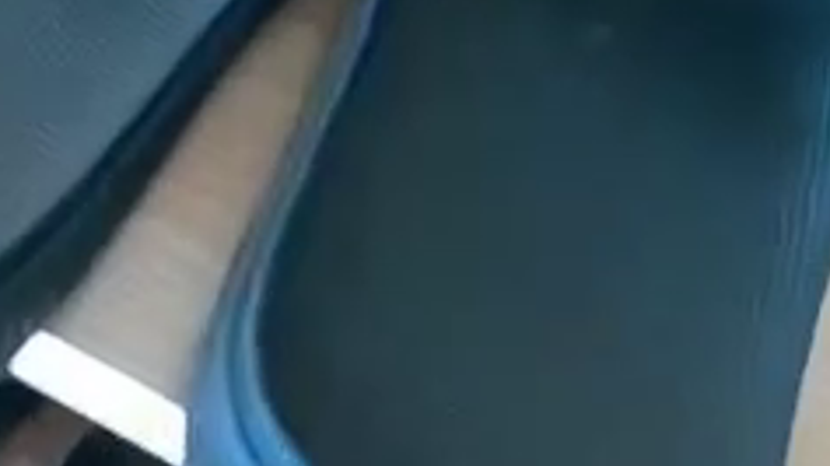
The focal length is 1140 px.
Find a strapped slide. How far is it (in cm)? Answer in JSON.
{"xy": [509, 331], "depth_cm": 17.5}
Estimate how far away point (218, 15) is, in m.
0.194
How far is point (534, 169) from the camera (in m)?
0.194
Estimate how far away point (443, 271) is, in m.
0.177
